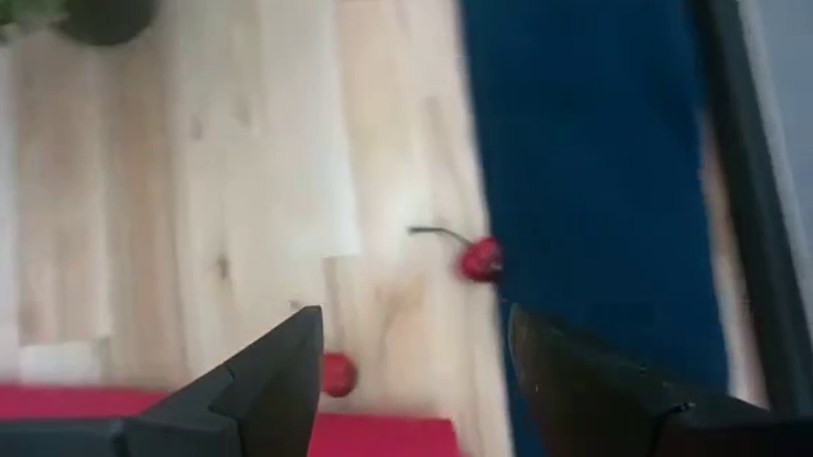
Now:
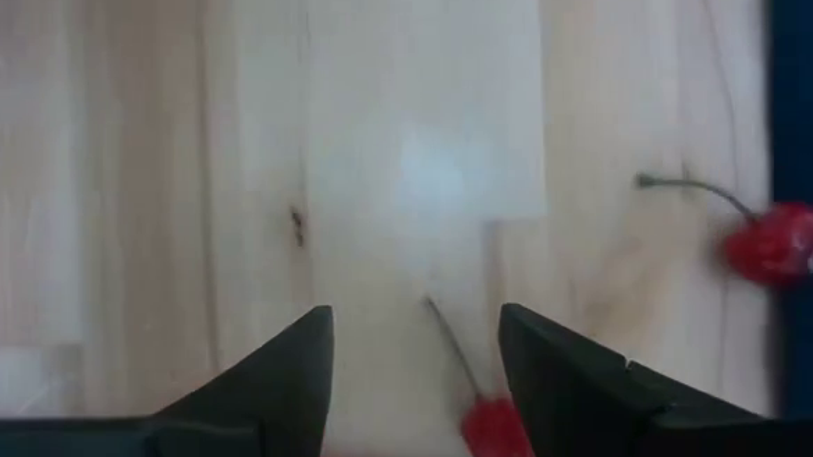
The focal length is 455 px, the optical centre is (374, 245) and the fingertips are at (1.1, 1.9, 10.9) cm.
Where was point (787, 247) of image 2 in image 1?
[482, 259]
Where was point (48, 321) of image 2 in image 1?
[93, 325]
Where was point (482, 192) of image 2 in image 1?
[323, 243]
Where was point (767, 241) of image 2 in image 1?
[474, 257]
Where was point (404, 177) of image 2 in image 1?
[280, 237]
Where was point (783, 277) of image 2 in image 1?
[483, 275]
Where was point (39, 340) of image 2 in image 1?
[89, 336]
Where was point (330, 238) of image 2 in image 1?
[242, 273]
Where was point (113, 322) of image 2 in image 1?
[127, 324]
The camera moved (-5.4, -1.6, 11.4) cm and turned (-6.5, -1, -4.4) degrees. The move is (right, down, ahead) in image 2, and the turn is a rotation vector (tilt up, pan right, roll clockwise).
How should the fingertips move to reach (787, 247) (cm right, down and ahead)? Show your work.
Same point in image 1: (482, 259)
Lens distortion: small
With the camera's turn undone = (482, 259) rotated by (6.5, 1, 4.4) degrees = (491, 216)
Shift in x = 491 - 787 = -296 px
Pixels from centre = 491 - 374 = 117 px
Depth = (focal length * move right - pixels from centre * move ahead) / shift = (455 * (-5.4) - 117 * 11.4) / (-296) = (-2457 - 1333.8) / (-296) = -3790.8 / (-296) = 12.8 cm
Right of the camera: about 11.8 cm
Down from the camera: about 0.1 cm
From the fingertips = (right, down, depth) - fingertips = (11.8, 0.1, 12.8) - (1.1, 1.9, 10.9) = (10.7, -1.8, 1.9) cm
Between the fingers? no
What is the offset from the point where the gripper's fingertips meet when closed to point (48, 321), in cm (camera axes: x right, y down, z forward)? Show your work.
Same point in image 1: (93, 325)
Lens distortion: small
With the camera's turn undone = (93, 325) rotated by (6.5, 1, 4.4) degrees = (104, 251)
Shift in y = 251 - 321 = -70 px
Pixels from centre = 251 - 245 = 6 px
Depth = (focal length * move down - pixels from centre * move ahead) / shift = (455 * (-1.6) - 6 * 11.4) / (-70) = (-728 - 68.4) / (-70) = -796.4 / (-70) = 11.4 cm
Right of the camera = (x - centre x) * depth / focal length = (48 - 374) * 11.4 / 455 = -8.2 cm
Down from the camera = (y - centre y) * depth / focal length = (321 - 245) * 11.4 / 455 = 1.9 cm
From the fingertips = (right, down, depth) - fingertips = (-8.2, 1.9, 11.4) - (1.1, 1.9, 10.9) = (-9.3, 0.0, 0.5) cm
Between the fingers? no
